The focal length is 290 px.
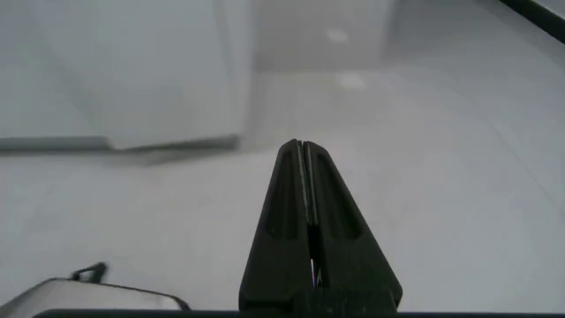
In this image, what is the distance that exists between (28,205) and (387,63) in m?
1.479

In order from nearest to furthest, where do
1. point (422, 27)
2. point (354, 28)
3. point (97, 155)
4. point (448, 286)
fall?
point (448, 286)
point (97, 155)
point (354, 28)
point (422, 27)

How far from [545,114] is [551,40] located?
640 mm

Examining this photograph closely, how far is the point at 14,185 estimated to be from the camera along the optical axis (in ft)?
3.102

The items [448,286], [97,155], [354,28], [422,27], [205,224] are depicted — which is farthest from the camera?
[422,27]

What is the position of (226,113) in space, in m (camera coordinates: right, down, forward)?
(-0.155, -0.128, 0.829)

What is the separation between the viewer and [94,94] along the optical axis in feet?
2.675

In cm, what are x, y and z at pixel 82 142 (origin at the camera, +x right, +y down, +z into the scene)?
(-68.0, -5.4, 98.8)

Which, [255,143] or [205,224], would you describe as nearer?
[205,224]

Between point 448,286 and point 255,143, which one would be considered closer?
point 448,286

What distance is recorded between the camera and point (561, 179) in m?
0.891

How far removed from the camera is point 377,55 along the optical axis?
128.0 cm

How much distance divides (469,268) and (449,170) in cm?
32.7

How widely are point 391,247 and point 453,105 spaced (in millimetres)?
695

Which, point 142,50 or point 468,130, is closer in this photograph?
point 142,50

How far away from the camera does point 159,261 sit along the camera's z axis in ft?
2.465

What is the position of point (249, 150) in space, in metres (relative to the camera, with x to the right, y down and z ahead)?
(-0.109, -0.027, 1.003)

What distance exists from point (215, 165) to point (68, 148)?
55.9 centimetres

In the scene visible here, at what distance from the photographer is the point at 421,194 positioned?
872mm

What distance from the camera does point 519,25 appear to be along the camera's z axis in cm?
153.6

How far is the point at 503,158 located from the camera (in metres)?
0.951

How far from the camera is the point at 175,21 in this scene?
0.650 meters

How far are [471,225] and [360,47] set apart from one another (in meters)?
0.832
